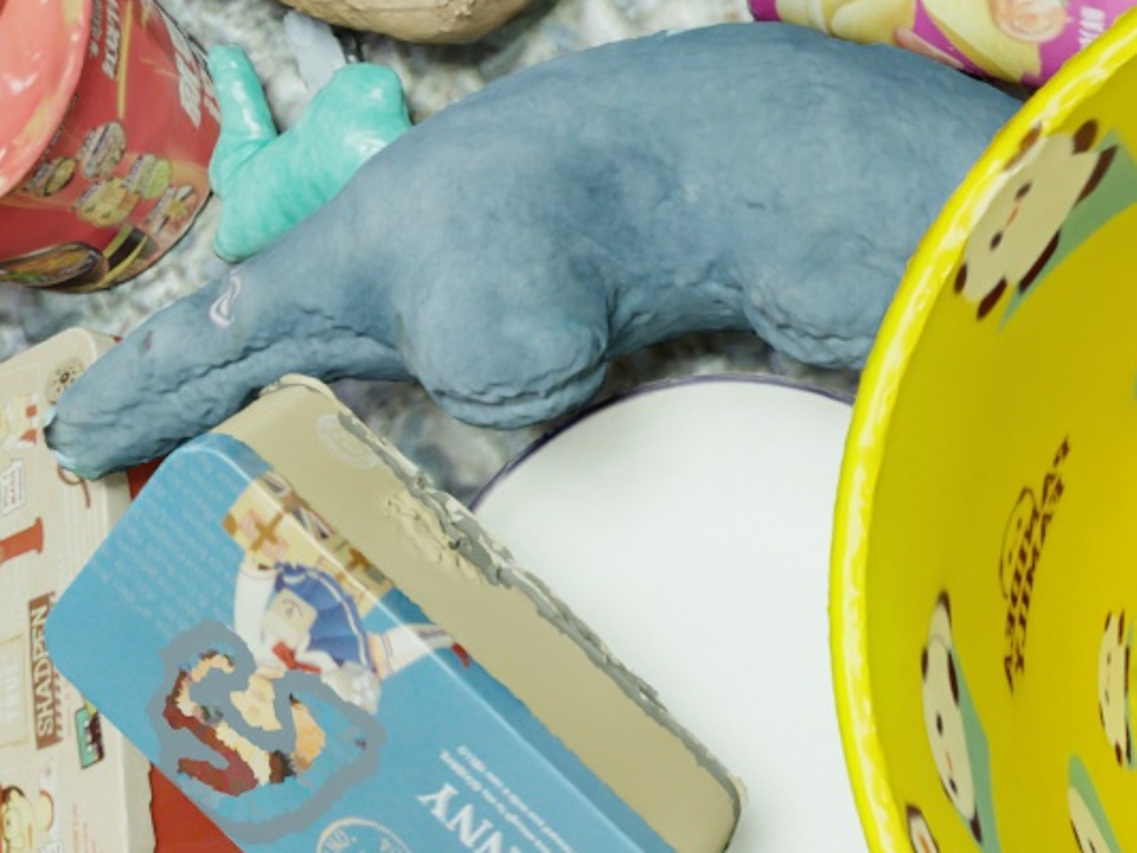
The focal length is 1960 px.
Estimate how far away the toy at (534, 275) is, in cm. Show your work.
Opposite edges: (48, 434), (1013, 102)
True size ≈ 28.9 cm
Apparent size = √((1013 − 48)² + (434 − 102)²) = 1021 px
Distance from the camera = focal length × true size ÷ apparent size = 1960 × 28.9 ÷ 1021 = 55.5 cm
